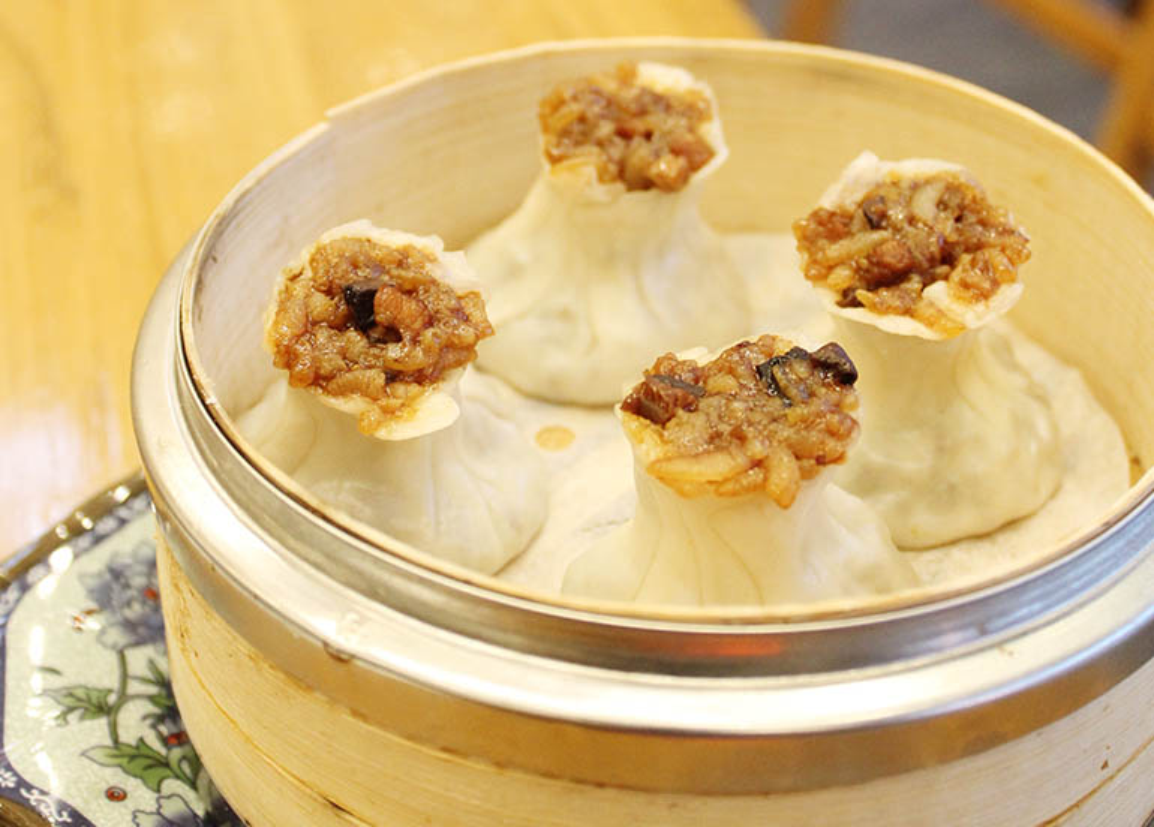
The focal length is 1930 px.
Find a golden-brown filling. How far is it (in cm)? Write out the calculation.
Location: (913, 247)
Endpoints: (799, 250), (1027, 244)
Apparent size = √((1027 - 799)² + (250 - 244)²) = 228 px
Real size ≈ 3.7 cm
Distance = focal length · real size / apparent size = 1930 · 3.7 / 228 = 31.3 cm
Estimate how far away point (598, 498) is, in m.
0.34
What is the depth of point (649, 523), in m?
0.29
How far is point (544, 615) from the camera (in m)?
0.24
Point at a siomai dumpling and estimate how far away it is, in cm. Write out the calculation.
Location: (931, 348)
Endpoints: (886, 162), (976, 534)
Apparent size = √((976 - 886)² + (534 - 162)²) = 383 px
Real size ≈ 6.4 cm
Distance = focal length · real size / apparent size = 1930 · 6.4 / 383 = 32.3 cm
